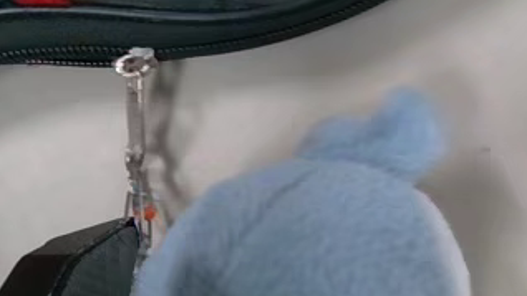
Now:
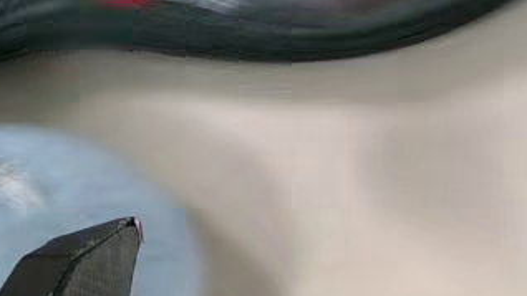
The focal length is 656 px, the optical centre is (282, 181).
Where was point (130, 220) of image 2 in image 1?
on the gripper
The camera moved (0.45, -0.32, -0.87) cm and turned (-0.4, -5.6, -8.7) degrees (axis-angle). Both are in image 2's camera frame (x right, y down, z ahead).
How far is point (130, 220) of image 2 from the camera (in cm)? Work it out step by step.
Same point in image 1: it moves with the camera, so can't triangulate
Estimated depth: about 10.4 cm
